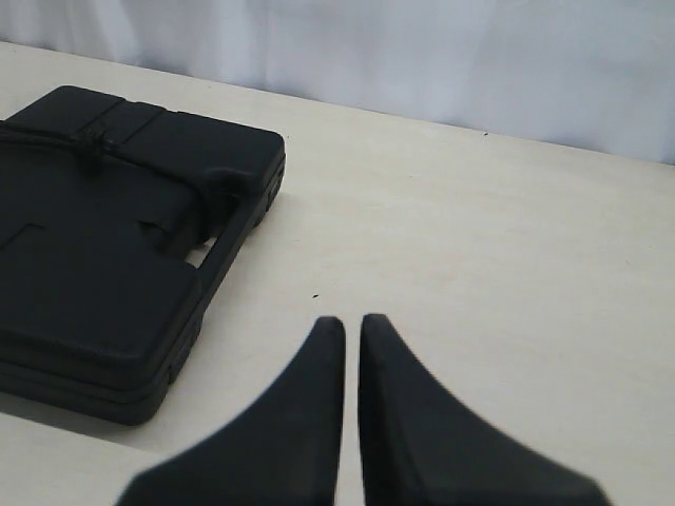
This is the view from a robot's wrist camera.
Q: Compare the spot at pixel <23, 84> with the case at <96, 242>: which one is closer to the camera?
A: the case at <96, 242>
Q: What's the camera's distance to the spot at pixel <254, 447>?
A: 6.4 cm
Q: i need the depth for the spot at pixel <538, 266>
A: 47.2 cm
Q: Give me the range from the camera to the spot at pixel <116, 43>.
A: 70.5 cm
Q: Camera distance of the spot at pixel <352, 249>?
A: 44.9 cm
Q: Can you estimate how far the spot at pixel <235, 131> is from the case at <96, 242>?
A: 17.7 cm
